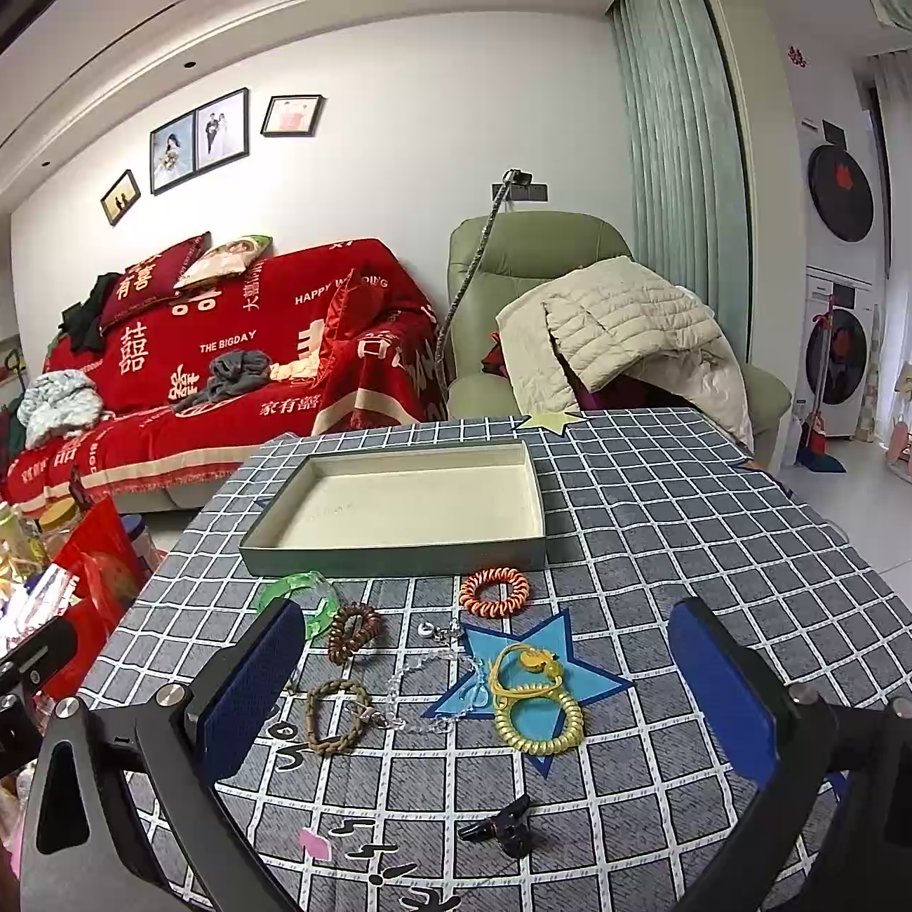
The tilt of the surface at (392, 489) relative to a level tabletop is 1°.
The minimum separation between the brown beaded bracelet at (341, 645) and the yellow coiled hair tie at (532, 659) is 3.8 inches.
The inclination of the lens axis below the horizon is 25°.
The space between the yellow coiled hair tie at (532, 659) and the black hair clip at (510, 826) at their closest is 1.5 inches.
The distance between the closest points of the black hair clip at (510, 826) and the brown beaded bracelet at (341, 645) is 6.3 inches.
